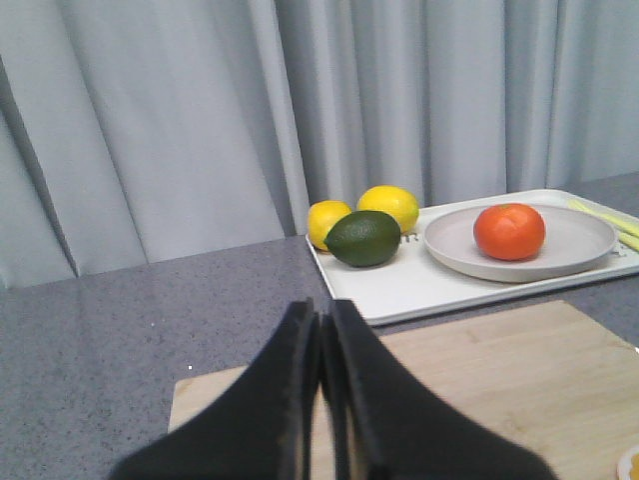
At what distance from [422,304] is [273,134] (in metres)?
0.312

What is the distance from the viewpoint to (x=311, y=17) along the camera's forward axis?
2.024 feet

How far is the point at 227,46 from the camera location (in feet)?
1.968

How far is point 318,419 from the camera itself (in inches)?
12.52

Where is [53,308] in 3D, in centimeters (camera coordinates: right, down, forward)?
(-29.5, 9.8, 55.0)

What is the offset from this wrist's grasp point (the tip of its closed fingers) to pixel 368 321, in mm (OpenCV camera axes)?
(43, 56, 315)

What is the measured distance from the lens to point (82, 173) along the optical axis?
0.590 m

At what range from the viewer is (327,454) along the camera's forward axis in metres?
0.290

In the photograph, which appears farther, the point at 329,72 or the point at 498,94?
the point at 498,94

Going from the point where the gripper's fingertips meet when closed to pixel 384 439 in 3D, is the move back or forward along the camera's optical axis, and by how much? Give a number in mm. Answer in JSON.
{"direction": "back", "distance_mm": 57}

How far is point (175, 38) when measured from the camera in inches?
22.66

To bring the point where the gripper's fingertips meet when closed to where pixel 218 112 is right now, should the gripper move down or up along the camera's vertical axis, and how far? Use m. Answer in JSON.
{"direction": "up", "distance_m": 0.165}

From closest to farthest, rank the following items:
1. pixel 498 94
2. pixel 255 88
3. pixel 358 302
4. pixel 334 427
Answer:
1. pixel 334 427
2. pixel 358 302
3. pixel 255 88
4. pixel 498 94

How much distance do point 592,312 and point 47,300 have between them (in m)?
0.568

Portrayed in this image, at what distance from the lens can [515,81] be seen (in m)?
0.723

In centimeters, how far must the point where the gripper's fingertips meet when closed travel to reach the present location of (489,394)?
24.9

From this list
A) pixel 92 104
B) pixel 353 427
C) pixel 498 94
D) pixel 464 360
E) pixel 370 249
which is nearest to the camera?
pixel 353 427

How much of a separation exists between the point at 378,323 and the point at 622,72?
1.898 ft

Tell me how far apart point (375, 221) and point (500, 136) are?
0.301 meters

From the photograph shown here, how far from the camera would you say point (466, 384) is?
0.335 metres

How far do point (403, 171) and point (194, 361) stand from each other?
404 mm

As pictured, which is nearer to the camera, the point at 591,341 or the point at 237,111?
the point at 591,341

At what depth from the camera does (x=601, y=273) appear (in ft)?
1.541

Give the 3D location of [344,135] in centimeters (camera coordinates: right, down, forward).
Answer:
(3.5, -11.6, 68.0)

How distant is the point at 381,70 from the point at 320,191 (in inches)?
7.29

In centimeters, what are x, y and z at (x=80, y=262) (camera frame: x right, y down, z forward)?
(-30.1, 5.4, 62.3)

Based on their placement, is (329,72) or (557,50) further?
(557,50)
